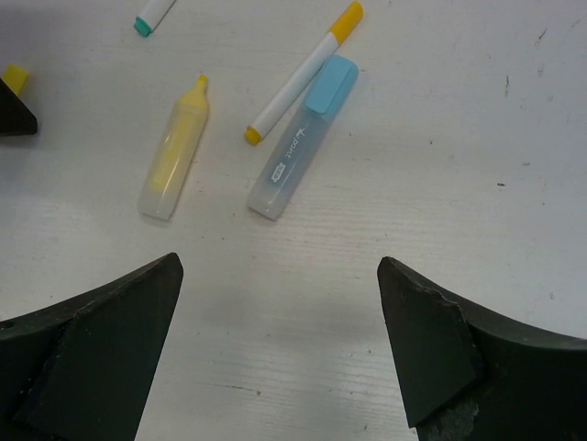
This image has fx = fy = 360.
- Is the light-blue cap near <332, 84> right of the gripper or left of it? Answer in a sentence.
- Pretty sure it's right.
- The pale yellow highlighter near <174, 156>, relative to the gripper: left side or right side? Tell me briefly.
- Left, that's it.
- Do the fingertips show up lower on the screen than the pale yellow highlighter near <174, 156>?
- Yes.
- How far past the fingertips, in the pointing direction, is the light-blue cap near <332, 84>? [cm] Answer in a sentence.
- It's 13.6 cm.
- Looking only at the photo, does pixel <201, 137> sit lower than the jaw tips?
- No.
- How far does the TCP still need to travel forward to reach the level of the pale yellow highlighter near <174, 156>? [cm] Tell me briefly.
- About 10.2 cm.
